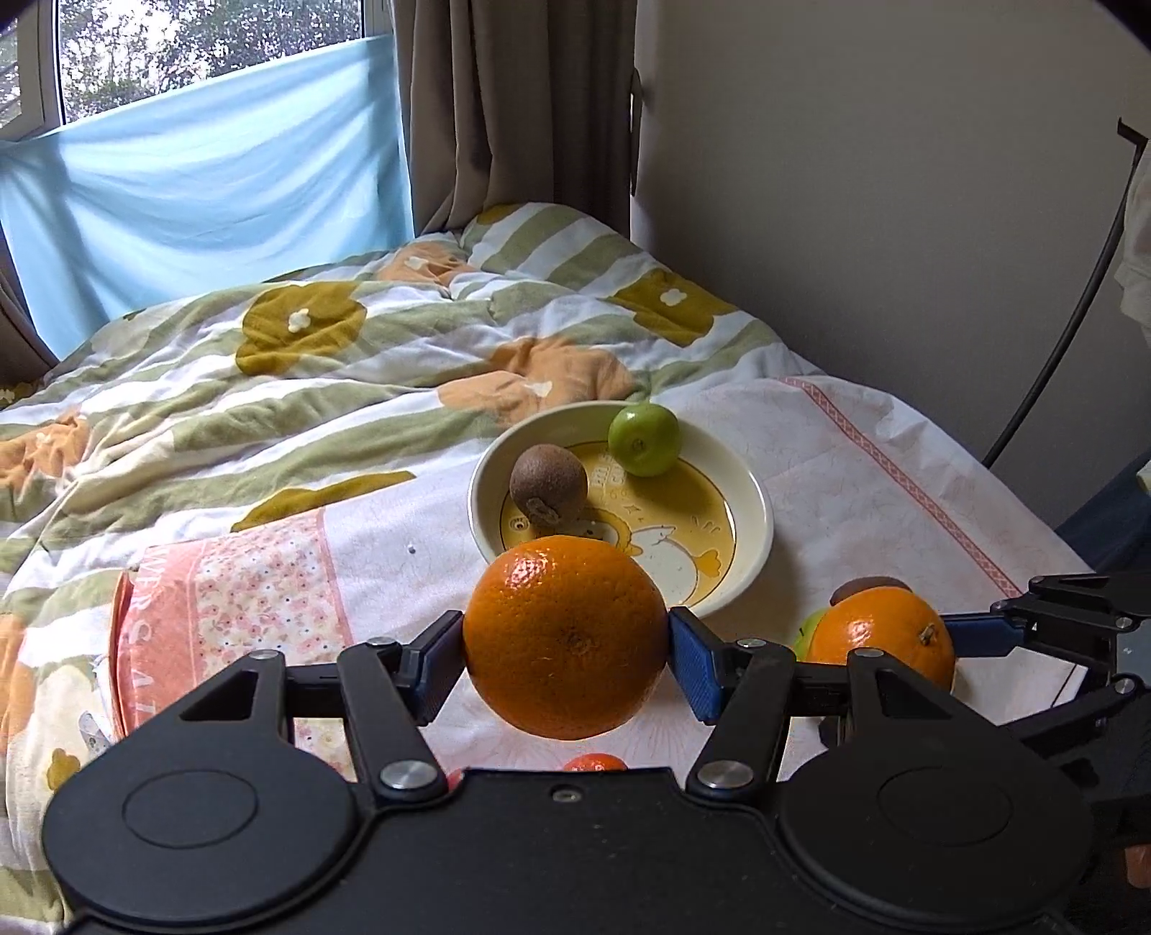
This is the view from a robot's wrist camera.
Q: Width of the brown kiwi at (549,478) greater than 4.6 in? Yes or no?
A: No
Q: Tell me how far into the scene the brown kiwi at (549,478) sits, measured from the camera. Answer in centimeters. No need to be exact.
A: 34
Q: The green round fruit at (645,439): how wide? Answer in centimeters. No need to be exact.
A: 5
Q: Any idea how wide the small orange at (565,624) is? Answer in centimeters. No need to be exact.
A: 5
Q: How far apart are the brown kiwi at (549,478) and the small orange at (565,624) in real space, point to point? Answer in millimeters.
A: 218
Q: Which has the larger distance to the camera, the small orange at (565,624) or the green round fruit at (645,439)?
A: green round fruit
